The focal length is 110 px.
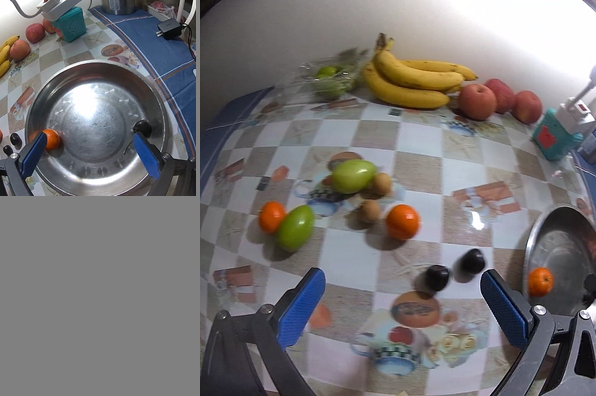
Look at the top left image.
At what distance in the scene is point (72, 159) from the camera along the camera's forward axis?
0.537 ft

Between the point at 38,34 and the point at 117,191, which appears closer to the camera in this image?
the point at 117,191

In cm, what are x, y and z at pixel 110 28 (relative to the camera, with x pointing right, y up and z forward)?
(4.1, 21.0, 27.6)

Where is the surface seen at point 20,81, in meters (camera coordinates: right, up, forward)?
(-0.221, 0.051, 0.250)

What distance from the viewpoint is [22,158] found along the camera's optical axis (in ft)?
0.182

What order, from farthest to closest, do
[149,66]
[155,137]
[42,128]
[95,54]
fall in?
[95,54] > [149,66] > [42,128] > [155,137]

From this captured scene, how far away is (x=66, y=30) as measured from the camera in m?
0.237

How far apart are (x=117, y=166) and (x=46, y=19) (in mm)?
353

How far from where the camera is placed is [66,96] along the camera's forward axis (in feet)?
0.682

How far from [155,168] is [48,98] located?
0.663ft

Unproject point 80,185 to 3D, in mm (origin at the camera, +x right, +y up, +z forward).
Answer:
(-26, -143, 135)

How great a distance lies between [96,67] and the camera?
194 mm

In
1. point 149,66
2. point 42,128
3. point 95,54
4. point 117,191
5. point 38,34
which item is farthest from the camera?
point 38,34

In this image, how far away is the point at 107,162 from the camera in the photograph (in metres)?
0.155

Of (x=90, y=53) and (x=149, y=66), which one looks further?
(x=90, y=53)

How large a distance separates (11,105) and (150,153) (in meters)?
0.322

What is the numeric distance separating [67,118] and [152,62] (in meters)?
0.215

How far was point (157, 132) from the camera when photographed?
0.469ft

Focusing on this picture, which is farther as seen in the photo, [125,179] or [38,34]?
[38,34]

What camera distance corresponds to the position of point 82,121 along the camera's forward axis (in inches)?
7.40

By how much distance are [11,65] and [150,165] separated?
0.464 meters

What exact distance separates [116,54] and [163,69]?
11.1 cm

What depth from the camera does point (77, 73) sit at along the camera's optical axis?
203mm
